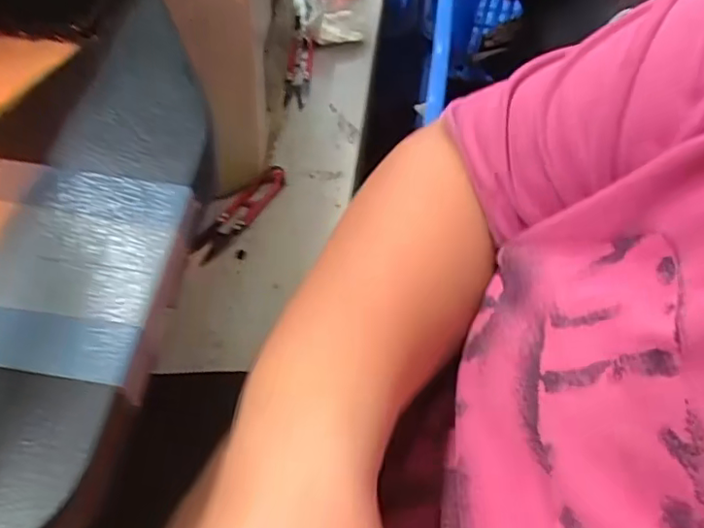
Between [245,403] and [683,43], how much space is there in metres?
0.203

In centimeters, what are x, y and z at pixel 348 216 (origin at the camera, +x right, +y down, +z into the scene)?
(-0.2, -2.4, 30.3)

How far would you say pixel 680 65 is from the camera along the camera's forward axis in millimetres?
210

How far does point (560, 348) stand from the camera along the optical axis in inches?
8.47

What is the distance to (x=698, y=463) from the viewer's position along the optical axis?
6.86 inches

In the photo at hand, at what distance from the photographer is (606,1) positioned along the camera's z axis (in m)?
0.675

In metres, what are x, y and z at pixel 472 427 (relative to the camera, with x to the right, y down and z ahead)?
(0.048, 0.066, 0.236)

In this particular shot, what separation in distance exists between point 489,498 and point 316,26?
49.7 centimetres

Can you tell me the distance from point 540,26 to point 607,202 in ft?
1.833

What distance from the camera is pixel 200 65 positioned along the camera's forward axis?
1.288 ft

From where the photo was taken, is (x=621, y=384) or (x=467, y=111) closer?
(x=621, y=384)

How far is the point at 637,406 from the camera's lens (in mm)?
189

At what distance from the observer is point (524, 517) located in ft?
0.670

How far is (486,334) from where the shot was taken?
251 mm

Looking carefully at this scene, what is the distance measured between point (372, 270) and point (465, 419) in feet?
0.257

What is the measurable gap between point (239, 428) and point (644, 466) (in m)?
0.133

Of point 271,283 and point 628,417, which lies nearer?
point 628,417

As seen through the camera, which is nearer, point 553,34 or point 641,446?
point 641,446

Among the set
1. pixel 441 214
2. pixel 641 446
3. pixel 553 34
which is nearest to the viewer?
pixel 641 446

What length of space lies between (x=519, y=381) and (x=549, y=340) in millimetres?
19

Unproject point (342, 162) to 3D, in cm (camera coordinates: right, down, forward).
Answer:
(-0.8, -8.4, 48.7)

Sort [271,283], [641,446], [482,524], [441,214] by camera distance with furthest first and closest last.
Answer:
[271,283] > [441,214] > [482,524] > [641,446]

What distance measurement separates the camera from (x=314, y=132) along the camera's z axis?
508mm
